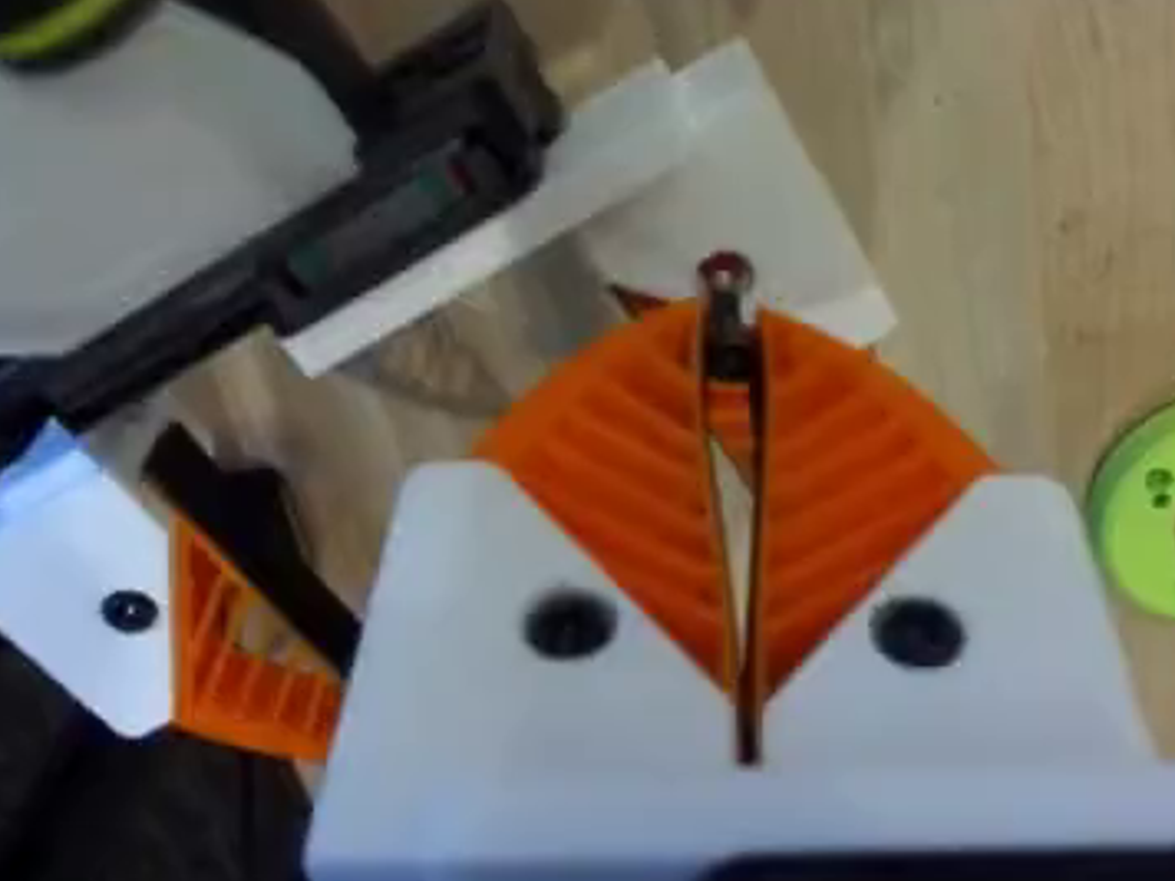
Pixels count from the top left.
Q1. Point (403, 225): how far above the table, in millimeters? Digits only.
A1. 192

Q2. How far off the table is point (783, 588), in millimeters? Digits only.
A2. 269

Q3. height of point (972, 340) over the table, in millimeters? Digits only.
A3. 0

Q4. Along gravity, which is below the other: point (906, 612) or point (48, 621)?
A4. point (48, 621)

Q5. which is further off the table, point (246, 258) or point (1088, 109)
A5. point (246, 258)

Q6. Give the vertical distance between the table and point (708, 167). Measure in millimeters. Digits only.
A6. 176

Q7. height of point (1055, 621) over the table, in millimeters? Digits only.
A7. 277

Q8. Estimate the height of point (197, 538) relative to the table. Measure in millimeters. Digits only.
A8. 174

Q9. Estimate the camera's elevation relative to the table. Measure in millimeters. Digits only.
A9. 366

